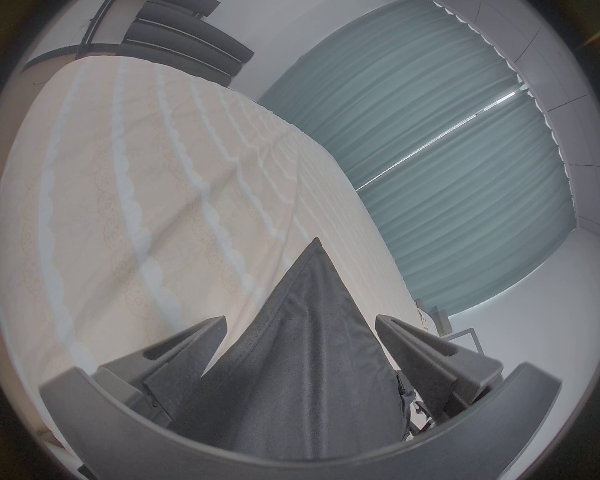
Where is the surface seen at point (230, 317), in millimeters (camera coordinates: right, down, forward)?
(-60, 68, 127)

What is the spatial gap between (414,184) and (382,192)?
31.2cm

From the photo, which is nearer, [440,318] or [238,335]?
[238,335]

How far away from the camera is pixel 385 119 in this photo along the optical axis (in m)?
1.20

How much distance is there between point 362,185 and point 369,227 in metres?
0.82

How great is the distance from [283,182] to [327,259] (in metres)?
0.17

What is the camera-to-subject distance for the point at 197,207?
0.15m

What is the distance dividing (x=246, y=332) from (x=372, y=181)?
1621 millimetres

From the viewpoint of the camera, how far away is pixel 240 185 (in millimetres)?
211

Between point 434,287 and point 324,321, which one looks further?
point 434,287

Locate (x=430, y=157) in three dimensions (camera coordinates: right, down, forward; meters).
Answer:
(1.178, -0.741, 1.101)

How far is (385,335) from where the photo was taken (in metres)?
0.08

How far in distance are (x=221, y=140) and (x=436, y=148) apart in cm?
172.1

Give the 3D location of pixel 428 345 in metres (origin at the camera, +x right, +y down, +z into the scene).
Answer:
(0.056, 0.046, 0.050)

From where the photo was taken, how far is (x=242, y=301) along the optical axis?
14.3 cm

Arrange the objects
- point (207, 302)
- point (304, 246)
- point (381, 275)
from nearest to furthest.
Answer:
1. point (207, 302)
2. point (304, 246)
3. point (381, 275)

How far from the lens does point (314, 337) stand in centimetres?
17.6

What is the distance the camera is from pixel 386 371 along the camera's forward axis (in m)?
0.26

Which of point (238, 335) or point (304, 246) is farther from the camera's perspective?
point (304, 246)

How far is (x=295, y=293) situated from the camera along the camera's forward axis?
0.19 metres

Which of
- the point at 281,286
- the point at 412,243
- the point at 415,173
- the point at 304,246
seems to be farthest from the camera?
the point at 412,243

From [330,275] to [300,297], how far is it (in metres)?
0.09

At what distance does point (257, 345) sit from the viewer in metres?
0.13
